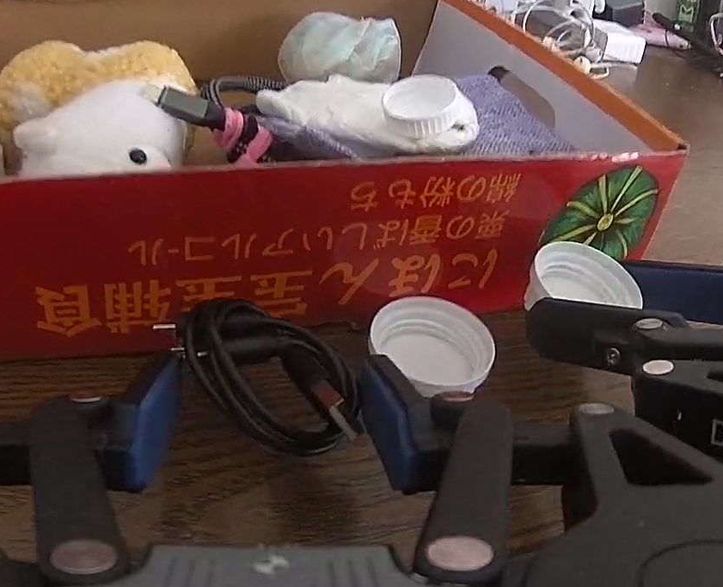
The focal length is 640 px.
Is the red box at (208, 239) nearer to the point the photo was taken from than the white cap at (432, 344)?
yes
Judging from the image, how far is the white cap at (432, 344) from the red box at (208, 239), in mm?
81 millimeters
From where the camera sits, does the spot at (303, 213) lie nearer than the spot at (138, 95)?
yes
How much extra distance from the camera does the spot at (719, 74) have compared with the spot at (542, 94), in mm?
323 millimeters
Find the depth of the spot at (389, 219). Measure in mm.
193 millimeters
